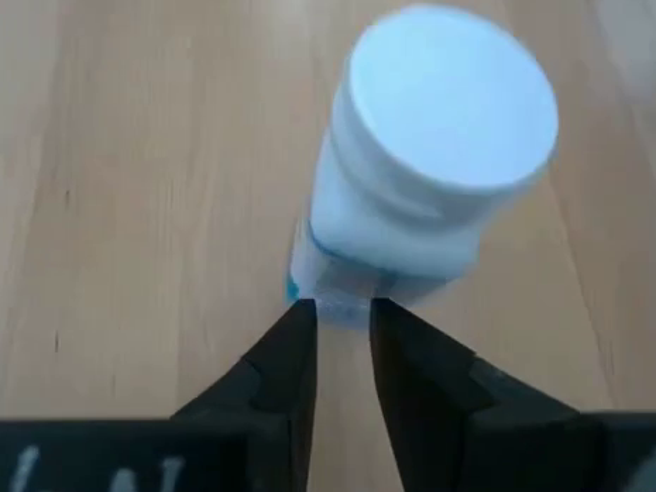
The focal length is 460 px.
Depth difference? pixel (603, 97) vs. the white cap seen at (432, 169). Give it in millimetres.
132
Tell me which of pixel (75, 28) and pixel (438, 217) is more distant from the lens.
pixel (75, 28)
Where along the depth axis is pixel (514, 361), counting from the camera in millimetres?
153
